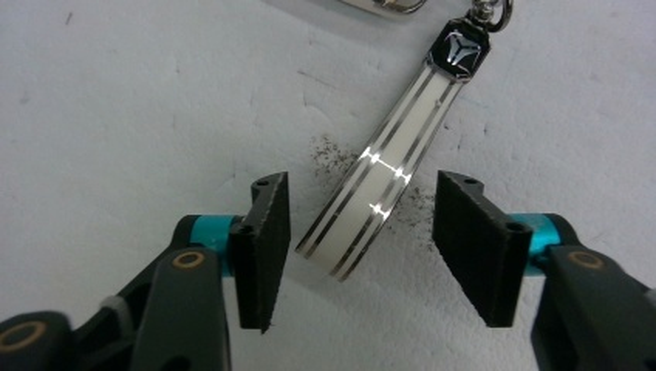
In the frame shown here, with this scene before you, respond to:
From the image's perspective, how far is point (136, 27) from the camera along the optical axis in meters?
0.12

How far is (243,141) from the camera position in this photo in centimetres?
11.5

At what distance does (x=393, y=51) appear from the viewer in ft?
0.37

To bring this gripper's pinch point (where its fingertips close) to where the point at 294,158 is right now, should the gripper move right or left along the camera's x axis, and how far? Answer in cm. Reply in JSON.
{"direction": "left", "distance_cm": 2.0}

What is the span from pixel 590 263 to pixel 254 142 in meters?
0.10

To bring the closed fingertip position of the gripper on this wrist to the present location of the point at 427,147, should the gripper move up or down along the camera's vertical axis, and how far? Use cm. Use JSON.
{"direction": "up", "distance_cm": 1.9}

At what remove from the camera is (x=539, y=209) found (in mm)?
111

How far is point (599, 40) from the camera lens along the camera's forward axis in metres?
0.11

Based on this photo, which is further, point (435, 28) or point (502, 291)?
point (435, 28)

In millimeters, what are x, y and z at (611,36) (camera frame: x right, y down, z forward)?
(92, -48, 108)

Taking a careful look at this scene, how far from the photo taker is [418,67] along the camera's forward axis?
0.366 ft

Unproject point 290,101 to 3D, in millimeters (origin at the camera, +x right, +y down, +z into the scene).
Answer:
(-13, -28, 114)

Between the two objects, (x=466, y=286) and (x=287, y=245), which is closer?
(x=466, y=286)

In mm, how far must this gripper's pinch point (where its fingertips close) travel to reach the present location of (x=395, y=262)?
24

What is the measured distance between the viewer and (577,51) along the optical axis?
109 mm

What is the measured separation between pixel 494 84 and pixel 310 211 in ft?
0.24

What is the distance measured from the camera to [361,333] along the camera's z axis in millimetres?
116

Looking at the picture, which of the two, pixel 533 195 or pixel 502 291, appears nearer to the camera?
pixel 502 291

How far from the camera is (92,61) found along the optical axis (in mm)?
116

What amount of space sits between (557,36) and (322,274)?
0.11m

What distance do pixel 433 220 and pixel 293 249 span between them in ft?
0.16

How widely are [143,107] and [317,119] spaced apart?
0.06 m

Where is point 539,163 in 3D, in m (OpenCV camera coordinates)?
(0.070, -0.007, 0.111)

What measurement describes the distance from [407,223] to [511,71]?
2.39 inches

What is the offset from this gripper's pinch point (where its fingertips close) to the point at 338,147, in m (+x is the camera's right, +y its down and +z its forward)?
(-0.005, -0.019, 0.001)
